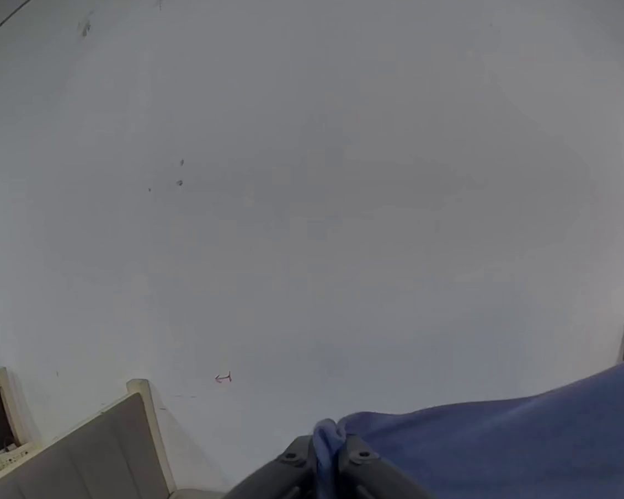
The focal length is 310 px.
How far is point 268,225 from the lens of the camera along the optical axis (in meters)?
0.793

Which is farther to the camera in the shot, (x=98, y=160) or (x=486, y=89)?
(x=98, y=160)

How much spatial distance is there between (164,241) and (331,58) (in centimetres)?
69.3

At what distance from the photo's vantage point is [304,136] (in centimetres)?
79.7

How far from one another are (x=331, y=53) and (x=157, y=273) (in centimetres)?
78.9

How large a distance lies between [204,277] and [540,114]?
1068 mm

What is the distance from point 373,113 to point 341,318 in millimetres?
540

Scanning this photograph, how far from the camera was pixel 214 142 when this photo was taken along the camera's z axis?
2.705 ft

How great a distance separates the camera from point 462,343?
71.6 cm

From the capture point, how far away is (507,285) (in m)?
0.711

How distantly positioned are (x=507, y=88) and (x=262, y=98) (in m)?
0.698

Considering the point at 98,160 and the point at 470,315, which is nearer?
the point at 470,315

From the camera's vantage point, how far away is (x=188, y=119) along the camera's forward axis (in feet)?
2.749

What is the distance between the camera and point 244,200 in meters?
0.804

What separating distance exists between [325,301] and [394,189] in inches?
12.90

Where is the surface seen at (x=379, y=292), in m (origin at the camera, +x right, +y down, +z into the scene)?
(0.165, 0.103, 0.751)

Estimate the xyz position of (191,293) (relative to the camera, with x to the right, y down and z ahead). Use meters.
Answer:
(-0.326, 0.109, 0.806)

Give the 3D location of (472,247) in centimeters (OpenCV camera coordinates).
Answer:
(40.3, -1.6, 72.9)

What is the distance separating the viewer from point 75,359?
2.743ft

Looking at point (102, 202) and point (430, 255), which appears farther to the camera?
point (102, 202)

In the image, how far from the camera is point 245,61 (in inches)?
32.81
